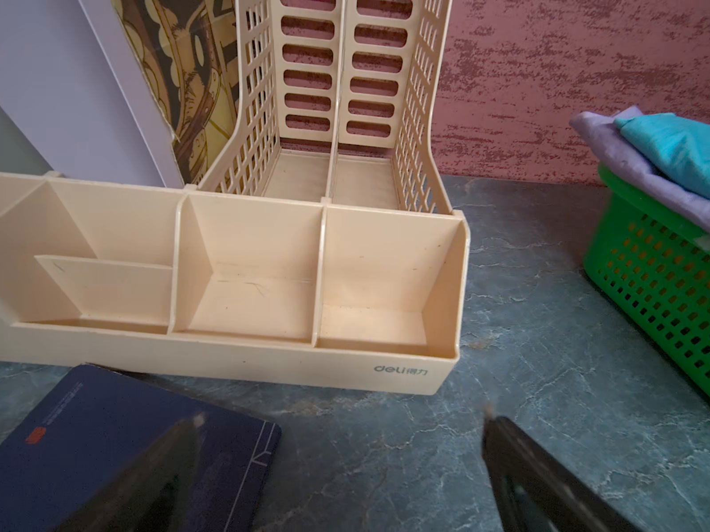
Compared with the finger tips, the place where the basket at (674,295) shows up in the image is higher.
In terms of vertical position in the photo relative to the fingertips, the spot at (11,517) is further down.
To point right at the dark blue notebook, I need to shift 4.8 in left and 2.3 in down.
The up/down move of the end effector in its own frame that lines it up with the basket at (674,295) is 1.2 in down.
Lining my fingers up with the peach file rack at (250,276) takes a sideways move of 2.5 in left.
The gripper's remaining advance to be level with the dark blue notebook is 1.4 in.
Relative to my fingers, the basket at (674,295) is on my right.
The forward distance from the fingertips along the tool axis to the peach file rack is 4.8 in.
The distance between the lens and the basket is 8.5 in.
